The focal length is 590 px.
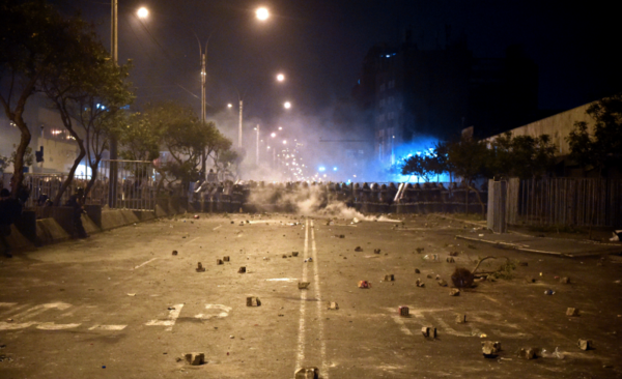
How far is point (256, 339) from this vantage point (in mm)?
6777

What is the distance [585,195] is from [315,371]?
20.5 metres

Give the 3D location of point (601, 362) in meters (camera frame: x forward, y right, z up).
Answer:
(5.99, 2.95, -1.76)

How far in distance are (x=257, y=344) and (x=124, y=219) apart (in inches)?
754

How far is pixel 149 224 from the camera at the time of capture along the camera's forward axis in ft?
83.8

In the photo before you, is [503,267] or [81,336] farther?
[503,267]

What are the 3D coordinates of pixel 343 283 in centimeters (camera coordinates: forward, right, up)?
(1076, 60, -171)

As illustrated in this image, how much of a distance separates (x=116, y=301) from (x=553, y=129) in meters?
28.0

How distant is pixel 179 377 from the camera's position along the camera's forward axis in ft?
17.7

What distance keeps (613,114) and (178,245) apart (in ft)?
51.0

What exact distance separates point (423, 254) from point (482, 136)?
56539 mm

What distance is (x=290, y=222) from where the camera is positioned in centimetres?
2852

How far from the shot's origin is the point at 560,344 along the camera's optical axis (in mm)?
6746

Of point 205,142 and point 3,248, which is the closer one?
point 3,248

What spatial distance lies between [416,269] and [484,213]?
818 inches

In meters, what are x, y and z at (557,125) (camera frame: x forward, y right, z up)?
(30.91, 12.91, 3.34)

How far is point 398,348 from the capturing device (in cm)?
644

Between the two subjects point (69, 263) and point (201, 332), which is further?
point (69, 263)

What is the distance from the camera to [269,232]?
2184 cm

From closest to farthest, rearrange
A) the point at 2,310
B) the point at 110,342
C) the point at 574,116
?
the point at 110,342 → the point at 2,310 → the point at 574,116

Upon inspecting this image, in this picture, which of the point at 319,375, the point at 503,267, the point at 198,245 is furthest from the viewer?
the point at 198,245

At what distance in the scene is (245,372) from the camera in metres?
5.53

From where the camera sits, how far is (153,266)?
41.5ft
